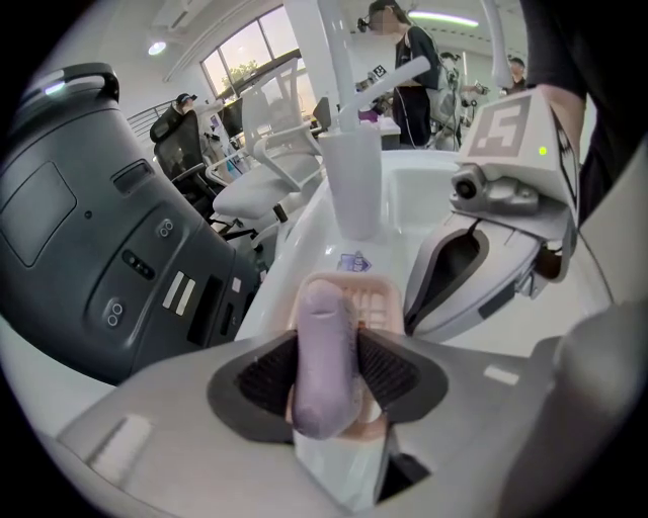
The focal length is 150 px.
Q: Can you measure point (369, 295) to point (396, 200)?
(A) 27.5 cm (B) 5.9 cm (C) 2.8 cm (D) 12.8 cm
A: (A) 27.5 cm
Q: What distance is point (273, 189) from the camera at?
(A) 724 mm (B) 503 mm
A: (B) 503 mm
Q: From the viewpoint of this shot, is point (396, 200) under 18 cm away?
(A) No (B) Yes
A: (A) No
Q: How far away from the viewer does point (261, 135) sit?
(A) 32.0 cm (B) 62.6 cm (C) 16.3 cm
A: (B) 62.6 cm
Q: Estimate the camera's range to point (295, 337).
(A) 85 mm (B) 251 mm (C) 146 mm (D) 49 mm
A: (A) 85 mm
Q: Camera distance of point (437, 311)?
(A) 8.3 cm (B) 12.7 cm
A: (A) 8.3 cm
